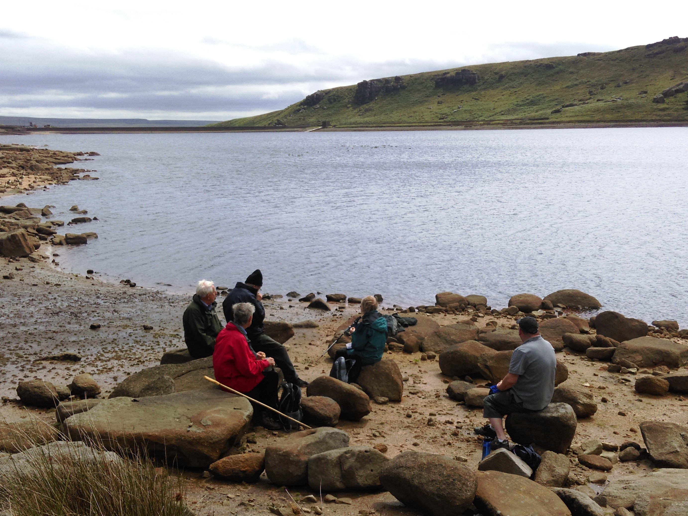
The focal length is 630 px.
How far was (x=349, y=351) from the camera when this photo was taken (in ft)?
39.3

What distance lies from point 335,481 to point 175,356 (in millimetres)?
5337

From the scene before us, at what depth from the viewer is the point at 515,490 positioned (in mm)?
7280

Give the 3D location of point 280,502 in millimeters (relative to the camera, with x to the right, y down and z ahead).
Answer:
(-750, 2921, 7407)

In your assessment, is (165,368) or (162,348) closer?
(165,368)

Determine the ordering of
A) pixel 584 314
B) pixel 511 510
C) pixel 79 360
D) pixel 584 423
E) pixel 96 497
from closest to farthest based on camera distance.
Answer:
pixel 96 497 → pixel 511 510 → pixel 584 423 → pixel 79 360 → pixel 584 314

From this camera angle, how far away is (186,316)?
36.8ft

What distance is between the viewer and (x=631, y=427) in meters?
10.4

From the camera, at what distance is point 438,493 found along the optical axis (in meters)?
6.98

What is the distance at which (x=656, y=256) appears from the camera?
27807mm

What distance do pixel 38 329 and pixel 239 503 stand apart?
33.5 ft

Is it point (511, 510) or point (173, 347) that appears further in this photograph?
point (173, 347)

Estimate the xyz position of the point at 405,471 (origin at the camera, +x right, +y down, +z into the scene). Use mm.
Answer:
(719, 2503, 7244)

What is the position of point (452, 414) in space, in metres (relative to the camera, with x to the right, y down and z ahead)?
(1.92, 2.78, 11.00)

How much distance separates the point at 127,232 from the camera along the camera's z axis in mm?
33237

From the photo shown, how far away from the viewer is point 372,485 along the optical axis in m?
7.81

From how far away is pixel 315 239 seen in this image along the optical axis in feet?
107

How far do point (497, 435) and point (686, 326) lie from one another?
12284 millimetres

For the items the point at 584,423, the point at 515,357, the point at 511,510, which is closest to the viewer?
the point at 511,510

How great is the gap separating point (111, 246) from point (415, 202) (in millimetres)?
24417

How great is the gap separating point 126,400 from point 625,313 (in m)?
16.0

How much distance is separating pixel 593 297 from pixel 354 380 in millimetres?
12723

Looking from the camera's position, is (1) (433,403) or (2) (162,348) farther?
(2) (162,348)
